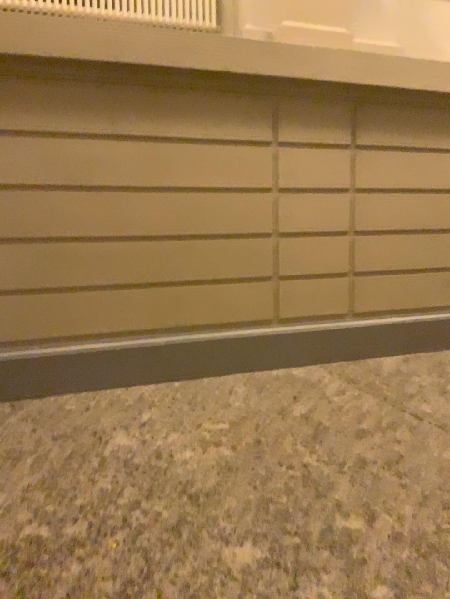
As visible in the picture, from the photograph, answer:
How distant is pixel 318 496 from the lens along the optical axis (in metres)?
1.78

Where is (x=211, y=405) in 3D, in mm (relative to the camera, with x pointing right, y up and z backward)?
(-73, -626, -2795)

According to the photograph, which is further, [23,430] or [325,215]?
[325,215]

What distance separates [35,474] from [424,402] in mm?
1990

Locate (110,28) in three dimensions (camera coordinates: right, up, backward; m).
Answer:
(-0.65, 1.52, -2.86)

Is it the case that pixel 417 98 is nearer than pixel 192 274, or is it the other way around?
pixel 192 274

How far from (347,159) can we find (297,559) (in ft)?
9.30

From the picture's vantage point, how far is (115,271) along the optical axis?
312cm

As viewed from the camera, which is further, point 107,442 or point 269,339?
point 269,339

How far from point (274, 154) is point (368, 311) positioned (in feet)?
4.49

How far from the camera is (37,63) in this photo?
2820mm

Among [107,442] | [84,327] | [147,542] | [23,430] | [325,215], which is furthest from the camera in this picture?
[325,215]

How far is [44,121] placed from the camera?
2889 mm

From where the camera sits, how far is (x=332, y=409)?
2670 millimetres

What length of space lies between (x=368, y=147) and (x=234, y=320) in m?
1.60

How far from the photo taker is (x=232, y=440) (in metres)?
2.29

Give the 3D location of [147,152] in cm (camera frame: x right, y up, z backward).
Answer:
(-47, 88, -311)

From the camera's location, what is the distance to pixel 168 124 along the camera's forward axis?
3.14 metres

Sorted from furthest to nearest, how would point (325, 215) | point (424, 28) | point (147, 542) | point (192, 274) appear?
1. point (424, 28)
2. point (325, 215)
3. point (192, 274)
4. point (147, 542)

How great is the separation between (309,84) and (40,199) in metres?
1.94

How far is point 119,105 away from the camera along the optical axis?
3.02 metres

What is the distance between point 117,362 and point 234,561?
1845 mm

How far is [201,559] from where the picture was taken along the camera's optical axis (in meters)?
1.44
